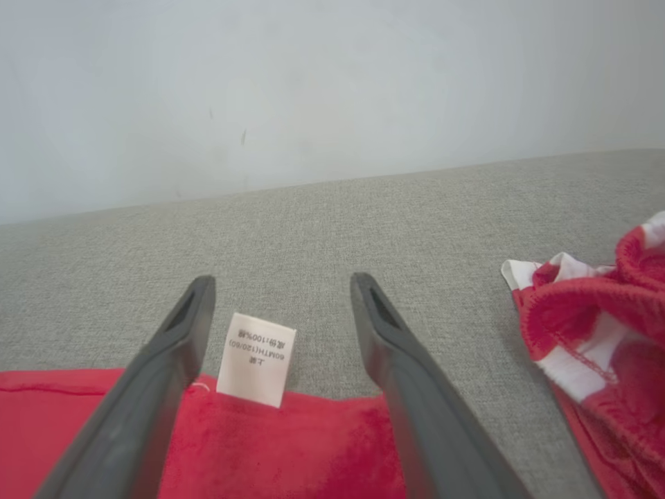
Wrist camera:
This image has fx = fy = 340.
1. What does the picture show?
A gripper's two dark fingers are open over red fabric with a white printed label, on a grey textured surface with more red and white fabric to the right.
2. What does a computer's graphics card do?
It processes and renders images for display on a screen.
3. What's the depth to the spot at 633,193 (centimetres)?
24.0 cm.
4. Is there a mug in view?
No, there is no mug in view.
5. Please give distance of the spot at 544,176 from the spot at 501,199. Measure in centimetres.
5.6 cm.
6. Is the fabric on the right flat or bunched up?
Bunched up
